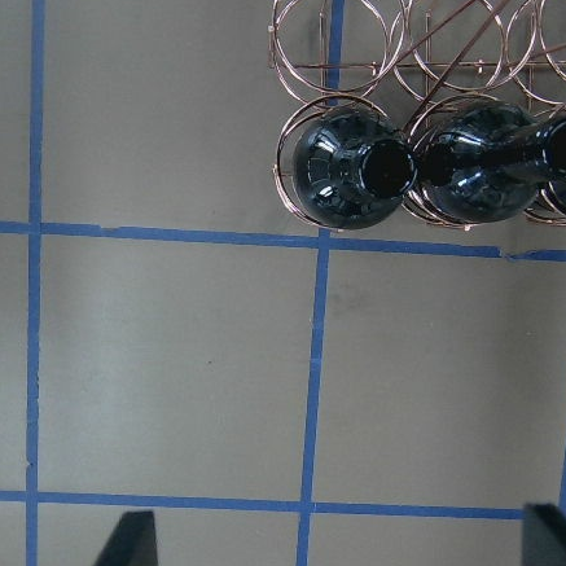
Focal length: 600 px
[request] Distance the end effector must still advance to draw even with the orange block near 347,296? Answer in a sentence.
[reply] I don't see any orange block in this image.
[request] Question for the scene: gripper goes 20 cm ahead in its facing direction — is the bottle mouths near 385,167 still beyond it? Yes or no?
[reply] no
